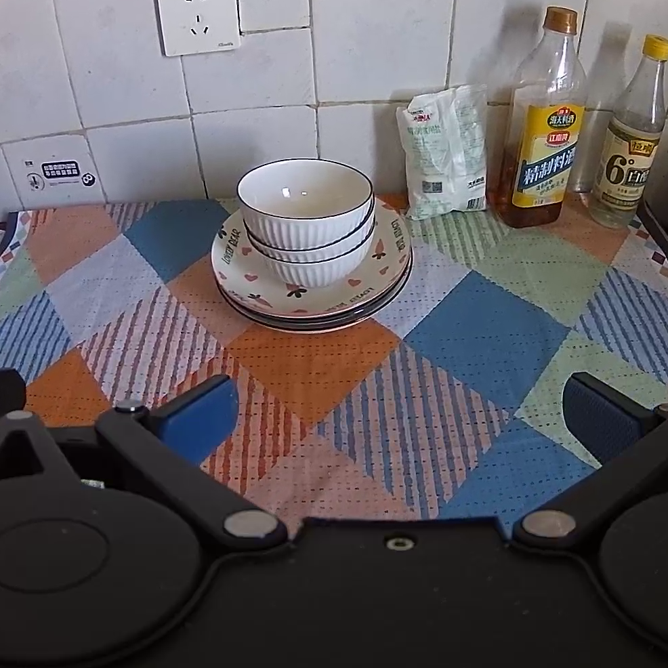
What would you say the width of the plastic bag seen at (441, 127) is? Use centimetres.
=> Best guess: 8.9 cm.
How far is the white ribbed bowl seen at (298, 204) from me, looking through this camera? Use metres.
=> Roughly 0.494 m from the viewpoint.
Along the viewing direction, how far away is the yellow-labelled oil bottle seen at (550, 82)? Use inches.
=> About 18.7 in.
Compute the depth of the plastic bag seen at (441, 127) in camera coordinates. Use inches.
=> Approximately 20.6 in.
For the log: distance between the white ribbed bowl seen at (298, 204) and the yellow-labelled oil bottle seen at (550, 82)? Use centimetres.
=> My estimate is 28.2 cm.
